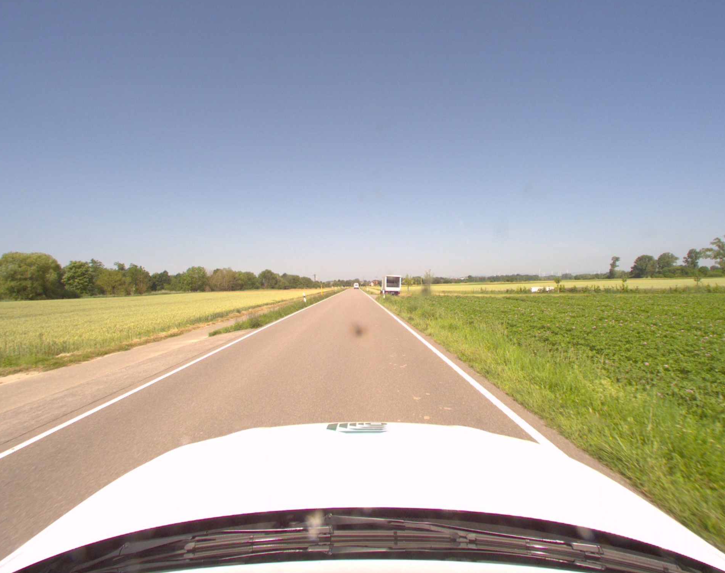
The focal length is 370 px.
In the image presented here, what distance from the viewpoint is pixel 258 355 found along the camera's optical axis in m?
8.20

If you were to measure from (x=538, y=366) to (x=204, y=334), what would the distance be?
12.9 meters

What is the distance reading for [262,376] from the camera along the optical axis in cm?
641

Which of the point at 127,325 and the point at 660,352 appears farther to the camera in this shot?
the point at 127,325

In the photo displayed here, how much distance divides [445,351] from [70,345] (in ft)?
41.2

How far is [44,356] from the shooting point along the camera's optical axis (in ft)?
33.4

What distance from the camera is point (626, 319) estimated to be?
50.2 feet

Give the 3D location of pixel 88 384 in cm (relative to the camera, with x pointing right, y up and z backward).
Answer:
(-538, -189, -715)

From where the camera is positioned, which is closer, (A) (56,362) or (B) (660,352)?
(B) (660,352)

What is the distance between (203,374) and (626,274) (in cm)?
6737

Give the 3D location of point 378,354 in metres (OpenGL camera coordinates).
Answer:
(0.32, -1.43, -7.89)

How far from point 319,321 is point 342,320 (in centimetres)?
110

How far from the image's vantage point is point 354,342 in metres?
9.50

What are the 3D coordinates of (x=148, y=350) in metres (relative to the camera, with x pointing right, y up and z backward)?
(-6.82, -2.00, -11.63)

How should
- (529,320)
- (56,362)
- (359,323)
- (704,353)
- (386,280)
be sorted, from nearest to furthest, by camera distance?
(704,353), (56,362), (359,323), (529,320), (386,280)

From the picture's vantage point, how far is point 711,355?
317 inches

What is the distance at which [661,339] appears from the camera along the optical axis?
9771mm

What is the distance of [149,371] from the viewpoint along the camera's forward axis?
7.36m

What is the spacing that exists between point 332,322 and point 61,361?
8639 millimetres

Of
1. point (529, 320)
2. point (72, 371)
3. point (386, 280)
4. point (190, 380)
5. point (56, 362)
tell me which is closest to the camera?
point (190, 380)

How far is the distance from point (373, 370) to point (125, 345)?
10.2 m

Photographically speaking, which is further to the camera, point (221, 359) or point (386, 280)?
point (386, 280)

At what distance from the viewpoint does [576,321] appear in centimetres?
1474
